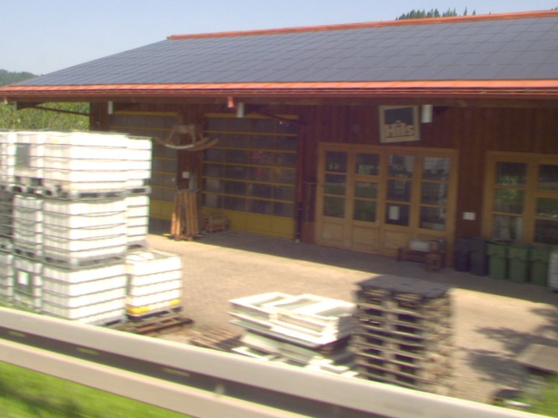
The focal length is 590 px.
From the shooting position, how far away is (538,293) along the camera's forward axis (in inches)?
619

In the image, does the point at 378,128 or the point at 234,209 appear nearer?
the point at 378,128

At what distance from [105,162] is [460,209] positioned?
38.2 ft

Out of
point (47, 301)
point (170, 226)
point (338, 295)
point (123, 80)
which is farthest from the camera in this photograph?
point (170, 226)

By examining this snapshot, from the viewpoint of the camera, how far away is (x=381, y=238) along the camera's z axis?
65.5ft

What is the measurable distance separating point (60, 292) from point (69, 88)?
14270 mm

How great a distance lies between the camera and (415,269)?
18340mm

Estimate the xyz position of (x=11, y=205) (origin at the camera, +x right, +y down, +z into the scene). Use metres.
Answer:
(-5.65, -0.08, 12.87)

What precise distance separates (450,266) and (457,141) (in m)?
3.82

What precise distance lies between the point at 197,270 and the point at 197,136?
8.44 metres

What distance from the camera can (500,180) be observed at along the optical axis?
1770cm

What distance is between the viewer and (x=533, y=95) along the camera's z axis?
42.2ft

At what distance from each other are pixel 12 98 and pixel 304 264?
14762 millimetres

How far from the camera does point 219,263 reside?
1840cm

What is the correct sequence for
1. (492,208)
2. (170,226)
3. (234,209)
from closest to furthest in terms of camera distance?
(492,208) → (170,226) → (234,209)

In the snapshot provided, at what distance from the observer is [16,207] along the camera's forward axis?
13079 millimetres

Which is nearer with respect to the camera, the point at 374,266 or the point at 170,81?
the point at 374,266

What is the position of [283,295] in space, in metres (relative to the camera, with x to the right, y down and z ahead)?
(0.11, 2.08, 15.16)

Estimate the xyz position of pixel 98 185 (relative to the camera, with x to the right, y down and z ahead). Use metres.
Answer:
(-3.20, -0.42, 10.68)

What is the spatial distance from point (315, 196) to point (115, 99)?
25.9 feet

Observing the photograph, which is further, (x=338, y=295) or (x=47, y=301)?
(x=338, y=295)

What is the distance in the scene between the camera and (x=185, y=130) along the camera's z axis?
20362 millimetres

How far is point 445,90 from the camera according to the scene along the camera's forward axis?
14249mm
